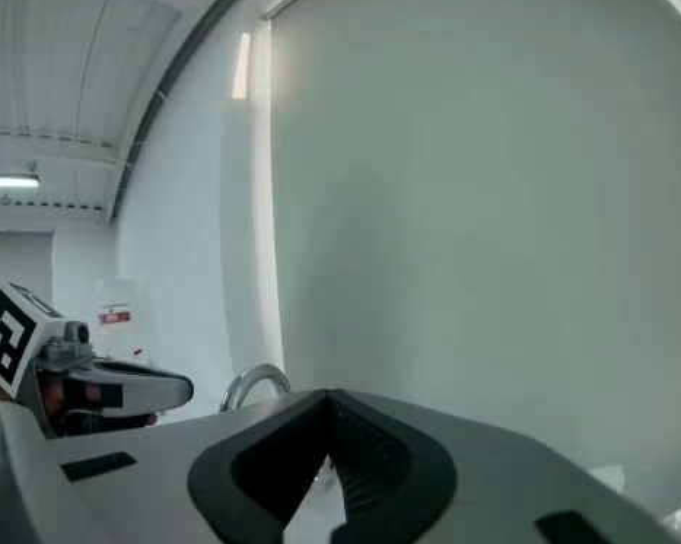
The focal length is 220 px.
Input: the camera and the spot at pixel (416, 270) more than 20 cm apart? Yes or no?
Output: yes
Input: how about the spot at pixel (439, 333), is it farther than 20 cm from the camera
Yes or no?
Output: yes
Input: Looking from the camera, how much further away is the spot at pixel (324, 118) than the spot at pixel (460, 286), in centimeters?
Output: The spot at pixel (324, 118) sits 15.6 cm further back.
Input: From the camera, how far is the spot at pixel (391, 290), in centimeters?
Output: That's 43.4 cm.
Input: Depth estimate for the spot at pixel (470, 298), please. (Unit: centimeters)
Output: Roughly 35.5 cm from the viewpoint.
